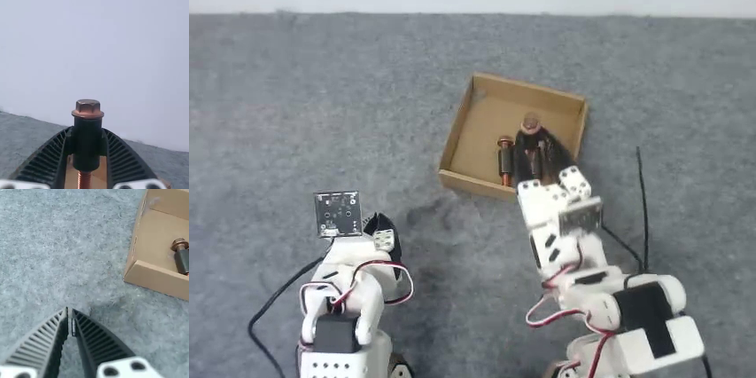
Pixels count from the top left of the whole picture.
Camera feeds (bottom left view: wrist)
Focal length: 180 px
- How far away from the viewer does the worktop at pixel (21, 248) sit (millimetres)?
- 197 mm.
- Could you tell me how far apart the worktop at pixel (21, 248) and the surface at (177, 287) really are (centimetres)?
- The distance is about 17.2 cm.
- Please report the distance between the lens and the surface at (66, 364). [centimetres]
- Maybe 15.3 cm.
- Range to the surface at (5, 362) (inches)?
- I'd estimate 3.0 in.
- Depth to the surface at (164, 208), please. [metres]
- Looks like 0.268 m.
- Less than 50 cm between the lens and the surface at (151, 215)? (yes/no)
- yes
